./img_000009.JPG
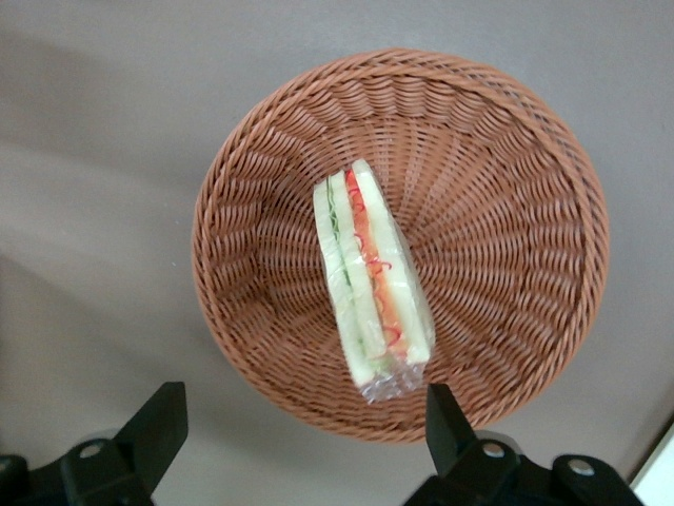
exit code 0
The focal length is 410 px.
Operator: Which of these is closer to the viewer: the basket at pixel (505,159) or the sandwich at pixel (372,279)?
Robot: Looks like the sandwich.
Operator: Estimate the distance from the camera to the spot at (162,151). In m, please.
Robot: Looks like 0.335 metres.
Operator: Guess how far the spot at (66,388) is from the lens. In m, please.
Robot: Approximately 0.419 metres.
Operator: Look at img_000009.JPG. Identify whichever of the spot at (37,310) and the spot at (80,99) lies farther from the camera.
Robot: Probably the spot at (37,310).
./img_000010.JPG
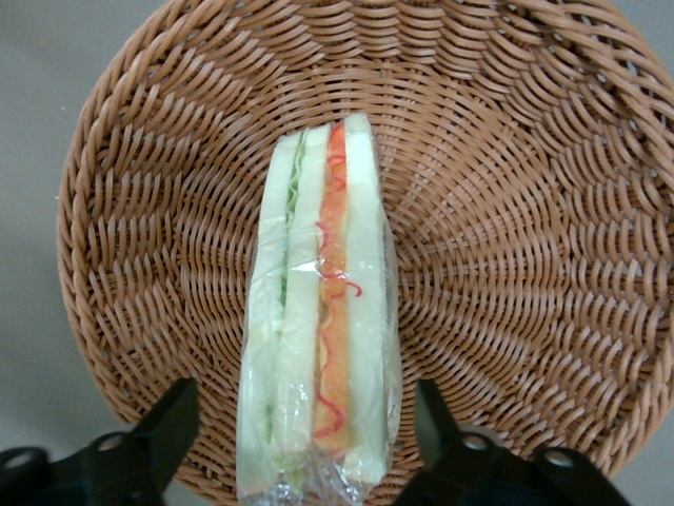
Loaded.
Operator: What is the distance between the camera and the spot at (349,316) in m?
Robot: Somewhere near 0.139 metres.
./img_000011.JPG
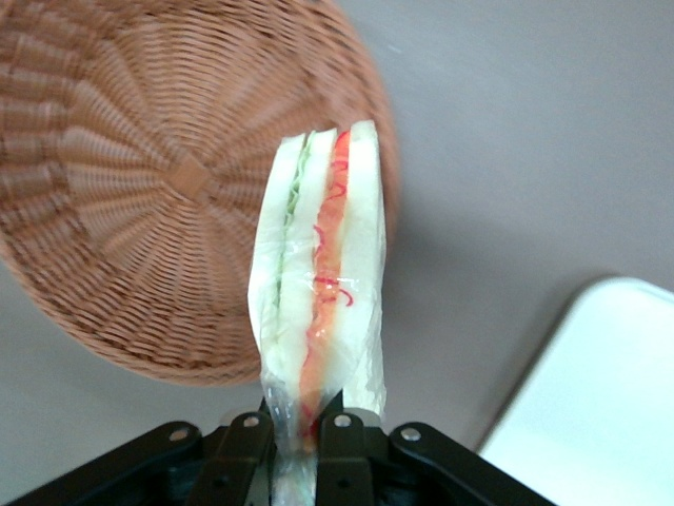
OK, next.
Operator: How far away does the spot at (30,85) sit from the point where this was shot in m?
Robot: Its depth is about 0.277 metres.
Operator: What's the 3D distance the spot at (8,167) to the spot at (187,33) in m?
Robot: Somewhere around 0.159 metres.
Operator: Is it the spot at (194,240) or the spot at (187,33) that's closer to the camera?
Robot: The closer one is the spot at (187,33).
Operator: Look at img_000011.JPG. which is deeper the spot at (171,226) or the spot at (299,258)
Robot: That would be the spot at (171,226).
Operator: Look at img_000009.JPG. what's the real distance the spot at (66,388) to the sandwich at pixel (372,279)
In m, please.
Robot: About 0.368 metres, straight-line.
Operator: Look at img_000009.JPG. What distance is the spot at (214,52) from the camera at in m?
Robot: Roughly 0.308 metres from the viewpoint.
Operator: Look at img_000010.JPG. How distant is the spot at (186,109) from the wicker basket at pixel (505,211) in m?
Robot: approx 0.165 metres
